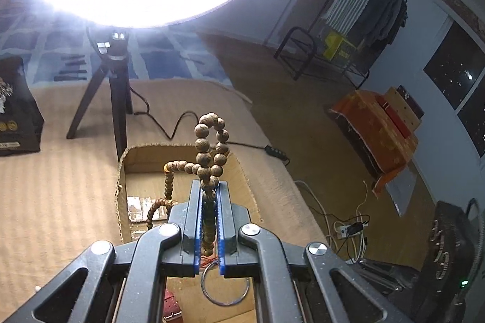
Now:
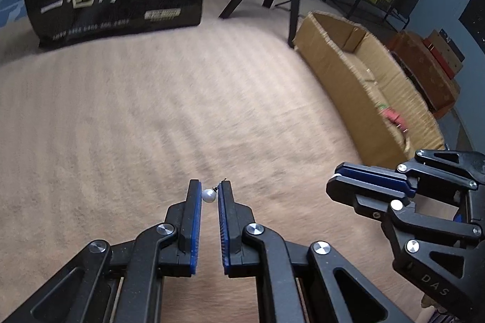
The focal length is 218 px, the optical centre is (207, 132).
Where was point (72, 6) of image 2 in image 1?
out of view
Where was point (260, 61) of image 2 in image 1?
[71, 199]
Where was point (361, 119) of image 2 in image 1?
hidden
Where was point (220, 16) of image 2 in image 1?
[66, 135]
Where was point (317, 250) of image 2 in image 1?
on the gripper
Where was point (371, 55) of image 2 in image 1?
[230, 179]
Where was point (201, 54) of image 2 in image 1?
[27, 189]
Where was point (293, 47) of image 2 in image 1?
hidden
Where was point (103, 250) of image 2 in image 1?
on the gripper
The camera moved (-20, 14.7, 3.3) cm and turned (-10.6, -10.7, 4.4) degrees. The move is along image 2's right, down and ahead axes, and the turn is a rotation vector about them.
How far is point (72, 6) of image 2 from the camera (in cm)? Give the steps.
In image 1: out of view, so can't triangulate
Estimated depth ~ 19.8 cm
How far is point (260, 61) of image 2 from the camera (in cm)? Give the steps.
In image 1: (71, 199)
Lens distortion: too large to triangulate
Estimated depth ~ 26.4 cm
